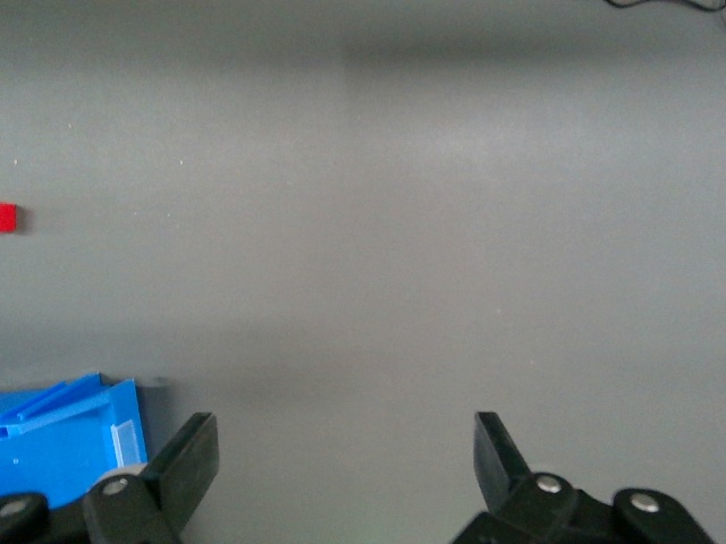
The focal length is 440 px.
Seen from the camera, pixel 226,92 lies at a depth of 54.7 cm.
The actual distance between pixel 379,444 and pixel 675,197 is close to 51.4 cm.
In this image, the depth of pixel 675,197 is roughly 55.7 cm.
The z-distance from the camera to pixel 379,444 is 62.5 cm.
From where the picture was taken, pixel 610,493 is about 63.1 cm away.
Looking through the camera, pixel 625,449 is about 61.8 cm away.
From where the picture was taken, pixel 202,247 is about 58.1 cm away.
